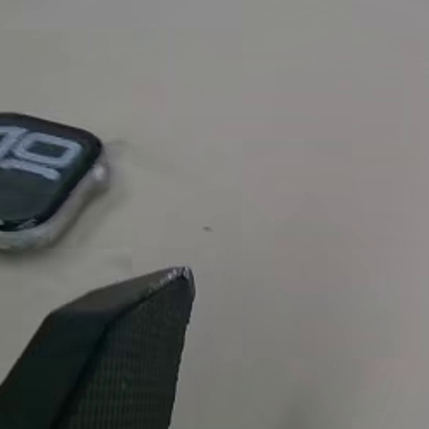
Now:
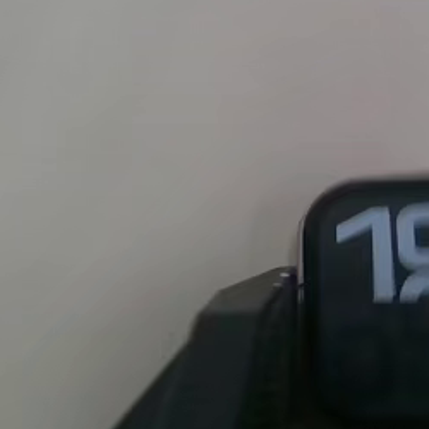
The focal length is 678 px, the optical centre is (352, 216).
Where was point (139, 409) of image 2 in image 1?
on the gripper
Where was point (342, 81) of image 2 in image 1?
[35, 77]
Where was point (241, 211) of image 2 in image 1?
out of view
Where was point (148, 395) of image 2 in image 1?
on the gripper
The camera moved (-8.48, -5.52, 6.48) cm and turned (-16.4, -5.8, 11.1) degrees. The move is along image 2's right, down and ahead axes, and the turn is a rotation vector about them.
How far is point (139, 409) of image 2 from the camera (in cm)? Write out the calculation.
Same point in image 1: it moves with the camera, so can't triangulate
Depth: about 6.6 cm
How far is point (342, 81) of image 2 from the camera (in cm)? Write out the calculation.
Same point in image 1: (35, 77)
Lens distortion: small
With the camera's turn undone = (35, 77) rotated by (16.4, 5.8, -11.1) degrees = (50, -68)
Parallax in x = 50 - 342 = -292 px
Pixels from centre = 50 - 352 = -302 px
Depth = (focal length * move right - pixels from centre * move ahead) / parallax = (678 * (-8.48) - (-302) * 6.48) / (-292) = (-5749.44 - (-1956.96)) / (-292) = -3792.48 / (-292) = 13.0 cm
